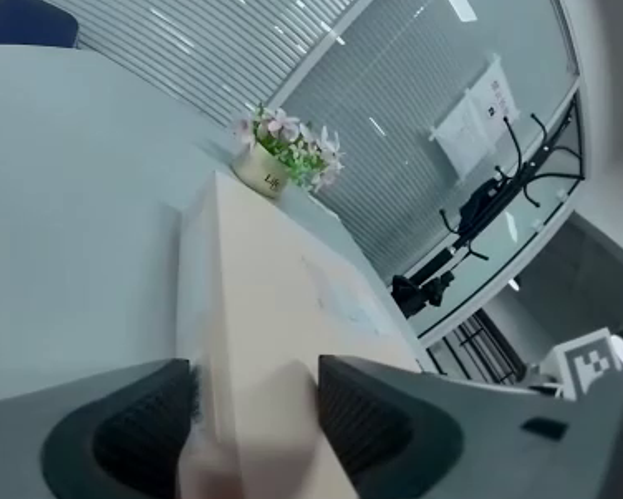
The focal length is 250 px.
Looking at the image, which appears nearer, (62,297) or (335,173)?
(62,297)

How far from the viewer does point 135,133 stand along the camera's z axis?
0.277 m

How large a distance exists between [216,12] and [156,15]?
0.169 metres

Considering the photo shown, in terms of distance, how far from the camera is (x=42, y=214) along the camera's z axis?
0.108 meters

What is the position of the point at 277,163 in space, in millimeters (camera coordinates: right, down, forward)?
(-60, -162, 449)

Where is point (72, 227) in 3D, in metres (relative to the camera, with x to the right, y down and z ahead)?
(-0.167, -0.013, 0.124)

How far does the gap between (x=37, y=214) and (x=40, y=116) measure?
0.519ft

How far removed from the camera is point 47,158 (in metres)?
0.131

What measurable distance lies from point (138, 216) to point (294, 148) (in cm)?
31.5

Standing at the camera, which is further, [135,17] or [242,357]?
[135,17]

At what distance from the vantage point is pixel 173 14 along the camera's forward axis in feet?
1.435

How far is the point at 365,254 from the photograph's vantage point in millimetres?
1200

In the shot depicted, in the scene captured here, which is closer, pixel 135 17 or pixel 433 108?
pixel 135 17

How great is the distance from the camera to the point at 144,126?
1.035ft

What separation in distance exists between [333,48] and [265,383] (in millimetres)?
866

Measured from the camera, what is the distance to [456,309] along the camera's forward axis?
6.064 ft

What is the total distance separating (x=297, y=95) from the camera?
70.3cm
